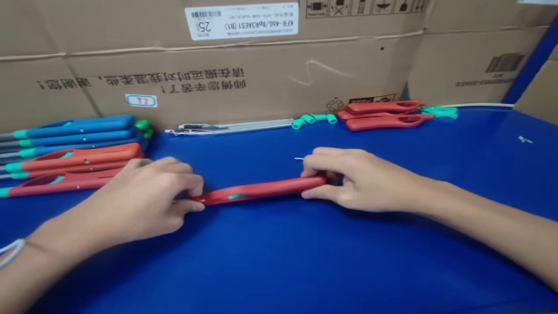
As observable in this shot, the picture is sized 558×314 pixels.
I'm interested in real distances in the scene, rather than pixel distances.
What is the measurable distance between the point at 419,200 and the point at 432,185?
0.023 m

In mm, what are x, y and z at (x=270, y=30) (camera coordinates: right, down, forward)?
(-12, -226, 372)

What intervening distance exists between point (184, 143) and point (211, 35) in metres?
0.218

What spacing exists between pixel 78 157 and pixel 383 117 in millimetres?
459

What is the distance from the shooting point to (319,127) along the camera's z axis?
19.12 inches

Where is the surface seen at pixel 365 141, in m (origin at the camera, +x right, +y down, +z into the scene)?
(0.146, -0.035, 0.484)

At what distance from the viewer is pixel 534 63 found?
1.646 ft

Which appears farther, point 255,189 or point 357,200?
point 255,189

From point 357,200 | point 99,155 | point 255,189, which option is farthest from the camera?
point 99,155

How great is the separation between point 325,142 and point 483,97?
35.0 cm

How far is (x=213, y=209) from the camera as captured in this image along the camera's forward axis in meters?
0.303

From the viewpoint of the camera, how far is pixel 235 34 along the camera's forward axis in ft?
1.202

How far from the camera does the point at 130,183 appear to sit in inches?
9.39

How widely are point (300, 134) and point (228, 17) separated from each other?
9.77 inches

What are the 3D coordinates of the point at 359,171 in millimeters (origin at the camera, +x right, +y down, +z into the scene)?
(73, 17, 259)

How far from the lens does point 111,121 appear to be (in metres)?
0.371

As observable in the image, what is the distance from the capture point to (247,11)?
349 mm

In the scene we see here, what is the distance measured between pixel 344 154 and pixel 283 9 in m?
0.267

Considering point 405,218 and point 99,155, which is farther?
point 99,155

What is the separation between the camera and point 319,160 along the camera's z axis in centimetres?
27.7

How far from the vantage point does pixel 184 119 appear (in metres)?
0.461

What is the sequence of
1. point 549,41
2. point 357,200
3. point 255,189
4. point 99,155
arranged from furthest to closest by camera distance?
1. point 549,41
2. point 99,155
3. point 255,189
4. point 357,200
